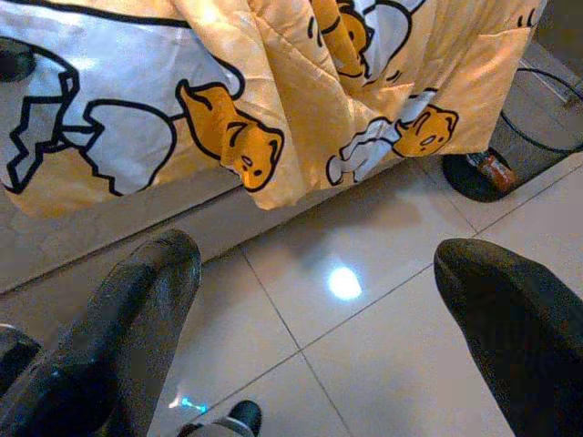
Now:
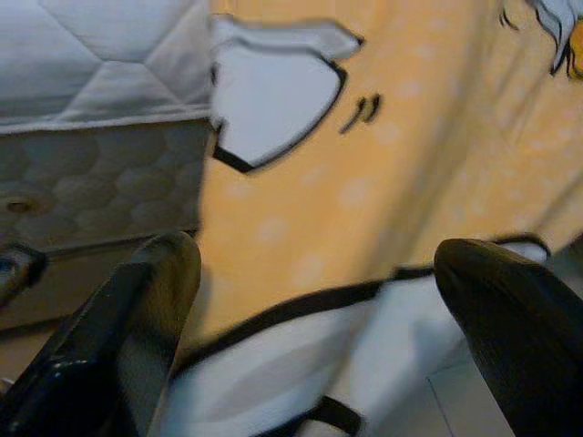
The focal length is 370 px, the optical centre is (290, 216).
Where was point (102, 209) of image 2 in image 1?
out of view
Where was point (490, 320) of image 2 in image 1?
on the gripper
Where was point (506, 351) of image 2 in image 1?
on the gripper
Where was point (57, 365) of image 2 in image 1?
on the gripper
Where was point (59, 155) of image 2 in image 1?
out of view
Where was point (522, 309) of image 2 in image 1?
on the gripper
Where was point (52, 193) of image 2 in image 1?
out of view
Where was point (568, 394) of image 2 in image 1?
on the gripper
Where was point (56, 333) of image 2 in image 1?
on the gripper
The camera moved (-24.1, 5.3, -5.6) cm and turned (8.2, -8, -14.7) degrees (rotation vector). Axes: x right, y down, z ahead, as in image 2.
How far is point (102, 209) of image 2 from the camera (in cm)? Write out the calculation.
Match in image 1: out of view, so can't triangulate
Depth ≈ 43.1 cm
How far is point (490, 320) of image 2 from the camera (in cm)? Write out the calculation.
Match in image 1: it moves with the camera, so can't triangulate
Depth ≈ 8.0 cm
